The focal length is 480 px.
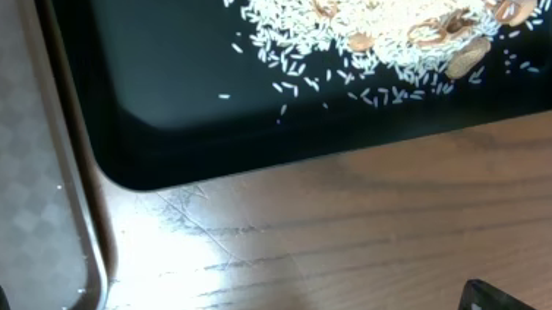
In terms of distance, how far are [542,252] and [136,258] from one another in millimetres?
260

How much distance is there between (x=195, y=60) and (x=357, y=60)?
90 millimetres

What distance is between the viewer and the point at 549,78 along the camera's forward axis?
287 mm

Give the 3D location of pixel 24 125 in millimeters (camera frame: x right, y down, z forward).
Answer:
(-142, -17, 254)

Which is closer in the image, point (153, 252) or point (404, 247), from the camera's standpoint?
point (153, 252)

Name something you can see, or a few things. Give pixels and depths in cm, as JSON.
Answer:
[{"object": "black tray", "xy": [139, 110], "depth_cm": 26.1}]

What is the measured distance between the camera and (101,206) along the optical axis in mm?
274

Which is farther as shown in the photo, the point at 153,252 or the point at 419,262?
the point at 419,262

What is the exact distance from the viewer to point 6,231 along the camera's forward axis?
0.268m

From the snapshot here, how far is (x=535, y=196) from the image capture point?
31.4 centimetres

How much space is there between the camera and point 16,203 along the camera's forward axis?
0.264 meters

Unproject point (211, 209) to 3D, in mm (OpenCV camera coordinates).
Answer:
(-40, 33, 285)

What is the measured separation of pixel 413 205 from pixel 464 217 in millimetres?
35

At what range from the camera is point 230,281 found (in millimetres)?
299

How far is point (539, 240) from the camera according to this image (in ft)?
1.060

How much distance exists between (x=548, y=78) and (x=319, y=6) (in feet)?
0.455

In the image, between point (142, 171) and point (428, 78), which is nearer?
point (142, 171)

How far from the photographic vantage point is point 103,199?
27.3 cm
